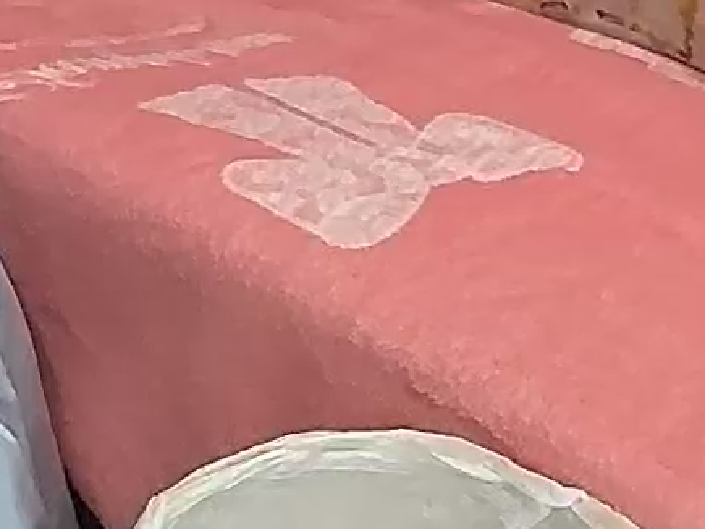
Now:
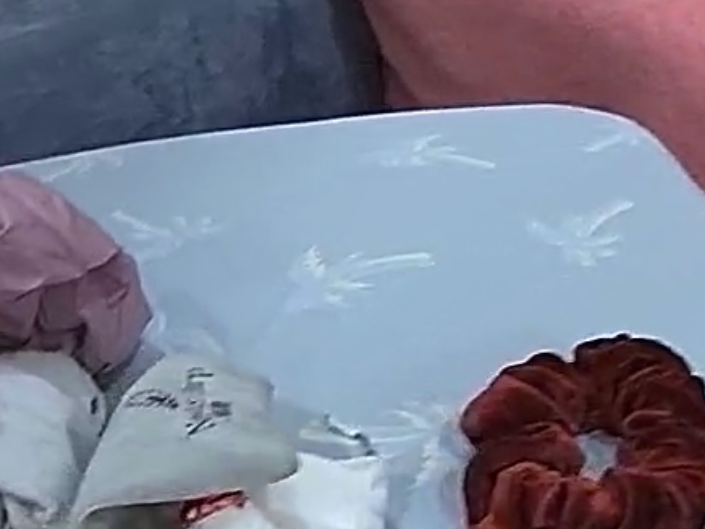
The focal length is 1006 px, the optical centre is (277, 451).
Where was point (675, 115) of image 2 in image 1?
out of view
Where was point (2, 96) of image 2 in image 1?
out of view
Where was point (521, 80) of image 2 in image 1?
out of view
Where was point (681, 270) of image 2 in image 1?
out of view
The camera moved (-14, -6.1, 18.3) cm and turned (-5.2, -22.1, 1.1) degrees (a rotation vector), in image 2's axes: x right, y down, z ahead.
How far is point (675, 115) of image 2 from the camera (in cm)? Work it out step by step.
Match in image 1: out of view, so can't triangulate
Depth by eye ~ 45.5 cm
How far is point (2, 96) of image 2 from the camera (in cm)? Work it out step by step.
Match in image 1: out of view, so can't triangulate
Depth by eye ~ 63.7 cm
